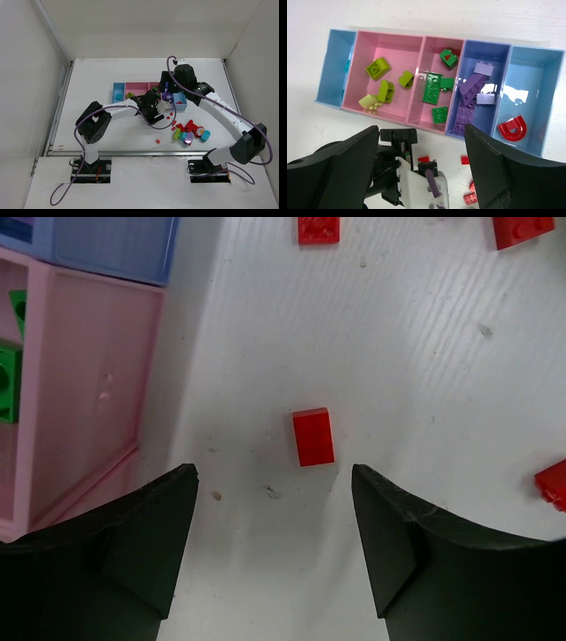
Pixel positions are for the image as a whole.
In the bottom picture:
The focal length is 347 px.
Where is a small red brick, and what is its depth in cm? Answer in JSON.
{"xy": [314, 435], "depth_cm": 15.5}
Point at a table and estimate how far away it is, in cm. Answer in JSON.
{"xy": [424, 350], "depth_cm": 14.9}
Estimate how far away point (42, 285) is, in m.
0.074
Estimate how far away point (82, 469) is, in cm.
11.7
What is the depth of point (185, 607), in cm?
19.7
